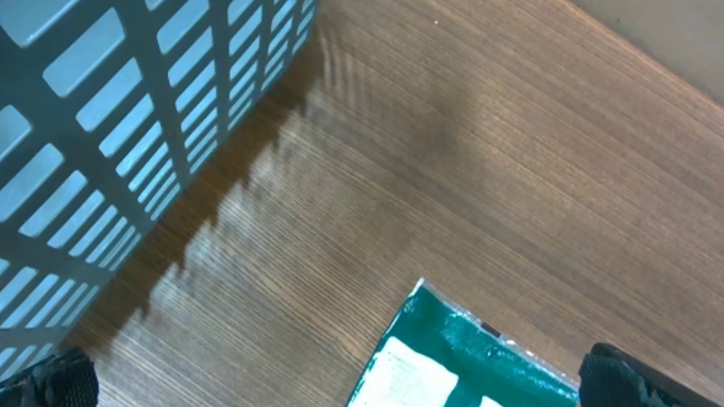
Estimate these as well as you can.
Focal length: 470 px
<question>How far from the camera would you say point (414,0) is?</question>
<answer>41.9 centimetres</answer>
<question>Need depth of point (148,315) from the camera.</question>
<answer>30.0 centimetres</answer>
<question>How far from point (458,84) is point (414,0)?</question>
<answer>8.9 centimetres</answer>
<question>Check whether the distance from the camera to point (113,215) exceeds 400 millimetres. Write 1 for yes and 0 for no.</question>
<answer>0</answer>
